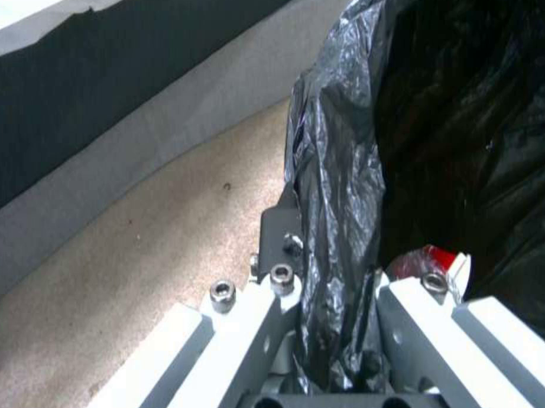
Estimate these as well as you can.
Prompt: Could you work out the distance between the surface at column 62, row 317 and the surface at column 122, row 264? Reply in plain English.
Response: Approximately 11.6 cm.

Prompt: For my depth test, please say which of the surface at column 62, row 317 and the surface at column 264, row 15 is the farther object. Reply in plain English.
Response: I think the surface at column 264, row 15.

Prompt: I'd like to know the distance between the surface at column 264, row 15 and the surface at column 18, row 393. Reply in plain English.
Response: It's about 65.1 cm.

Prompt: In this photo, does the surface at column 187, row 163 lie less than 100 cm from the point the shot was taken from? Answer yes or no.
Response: yes

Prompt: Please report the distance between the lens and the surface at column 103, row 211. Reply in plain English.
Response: Around 59.8 cm.

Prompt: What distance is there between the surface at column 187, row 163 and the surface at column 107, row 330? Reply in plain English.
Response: The distance is about 30.6 cm.

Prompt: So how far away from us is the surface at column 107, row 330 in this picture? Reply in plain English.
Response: Approximately 47.4 cm.

